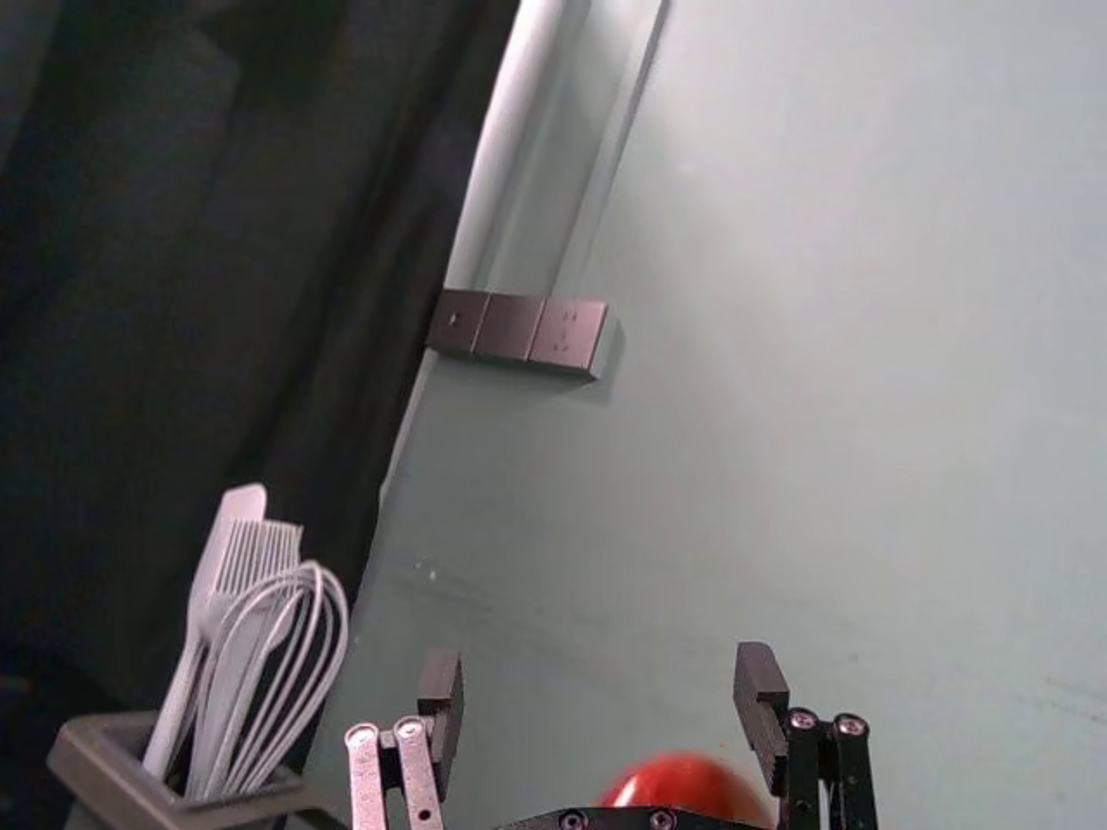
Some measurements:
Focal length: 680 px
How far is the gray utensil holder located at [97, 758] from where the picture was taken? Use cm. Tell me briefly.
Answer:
Maybe 23.2 centimeters.
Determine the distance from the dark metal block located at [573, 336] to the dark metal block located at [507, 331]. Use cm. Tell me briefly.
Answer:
It's about 9.9 centimeters.
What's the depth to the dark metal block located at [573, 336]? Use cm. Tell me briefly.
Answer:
Its depth is about 84.9 centimeters.
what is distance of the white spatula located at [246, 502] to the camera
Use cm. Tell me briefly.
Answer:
30.1 centimeters or so.
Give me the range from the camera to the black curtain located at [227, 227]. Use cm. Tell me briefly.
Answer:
79.0 centimeters.
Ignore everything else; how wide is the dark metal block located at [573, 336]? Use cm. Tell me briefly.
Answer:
Approximately 9.3 centimeters.
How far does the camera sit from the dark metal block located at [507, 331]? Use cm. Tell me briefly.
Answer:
Somewhere near 89.8 centimeters.
